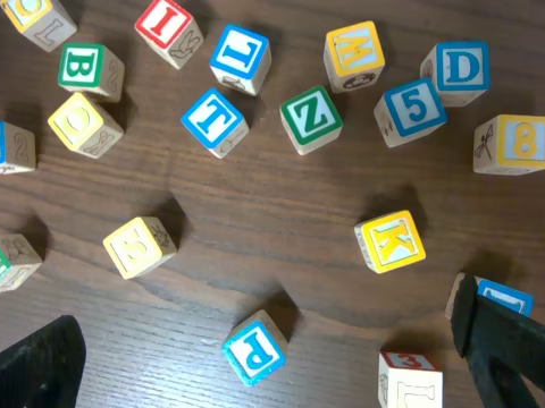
hand lateral shift for the wooden cube at (x=2, y=261)	left: 169 millimeters
finger-to-block at (x=514, y=137) gap	202 millimeters
approach-axis distance from fingertips to the wooden cube at (x=2, y=261)	128 millimeters
